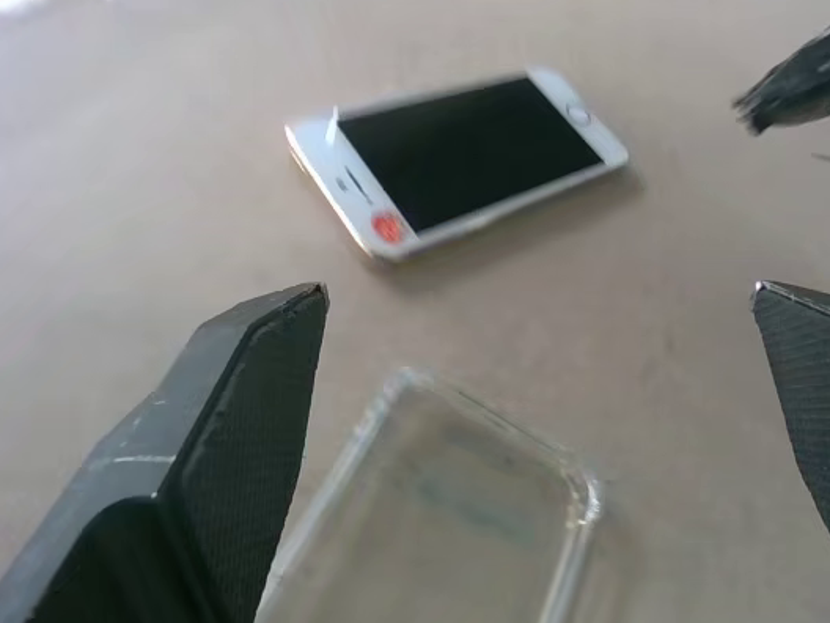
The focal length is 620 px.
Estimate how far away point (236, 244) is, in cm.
17.7
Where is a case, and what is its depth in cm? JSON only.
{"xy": [436, 518], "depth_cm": 15.0}
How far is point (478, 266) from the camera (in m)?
0.20
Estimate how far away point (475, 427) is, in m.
0.17
